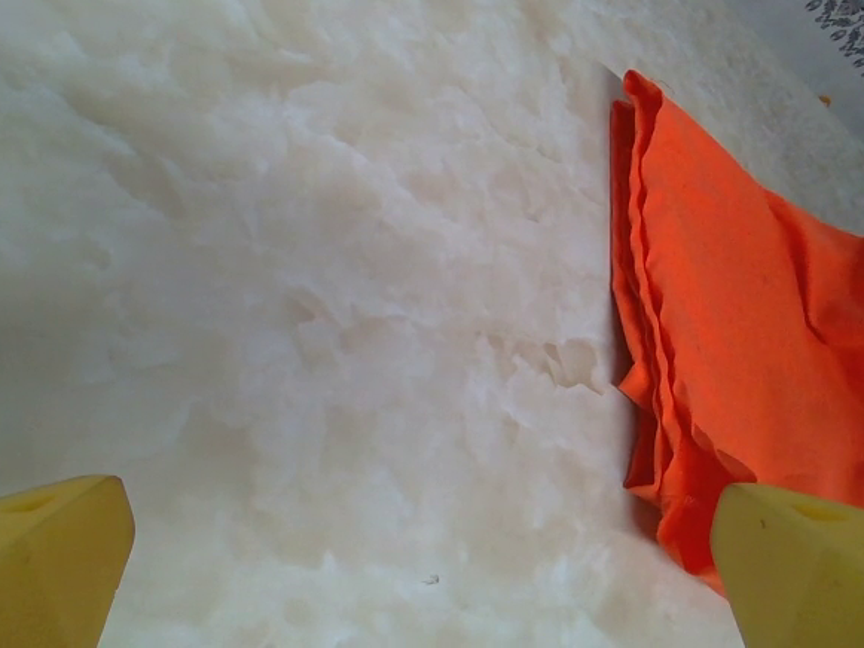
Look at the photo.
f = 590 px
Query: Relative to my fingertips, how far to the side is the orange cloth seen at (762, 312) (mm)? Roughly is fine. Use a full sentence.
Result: The left/right displacement of the orange cloth relative to the tool tip is 232 mm to the right.
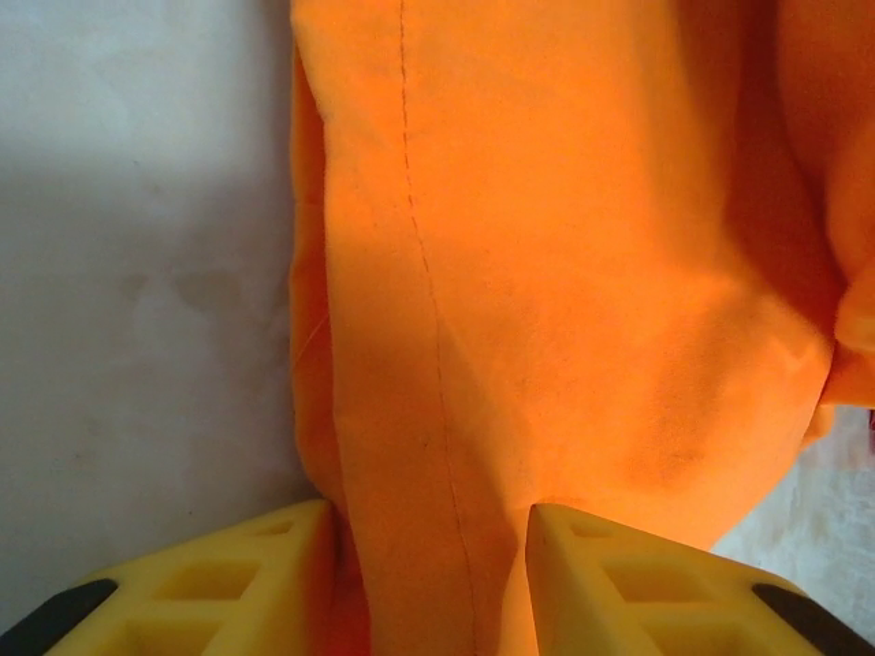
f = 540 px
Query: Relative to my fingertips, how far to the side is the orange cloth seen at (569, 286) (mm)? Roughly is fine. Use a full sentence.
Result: The left/right displacement of the orange cloth relative to the tool tip is 30 mm to the right.
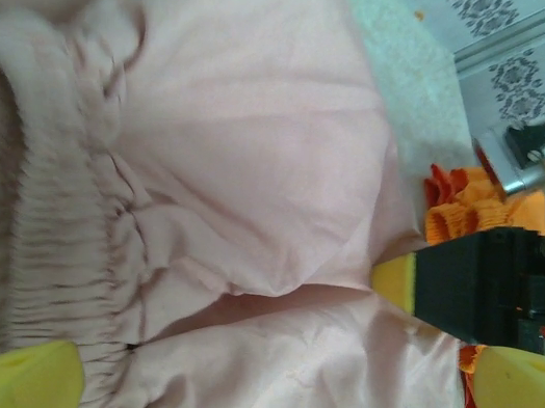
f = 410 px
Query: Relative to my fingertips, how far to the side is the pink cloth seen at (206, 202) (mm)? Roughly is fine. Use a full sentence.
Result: The left/right displacement of the pink cloth relative to the tool tip is 36 mm to the left.
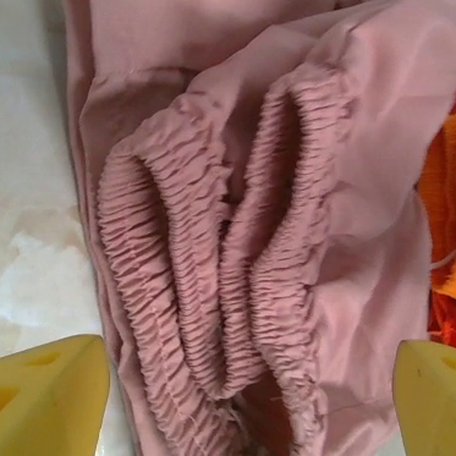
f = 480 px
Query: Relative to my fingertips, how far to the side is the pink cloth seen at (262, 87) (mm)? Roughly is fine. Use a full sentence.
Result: The left/right displacement of the pink cloth relative to the tool tip is 4 mm to the right.
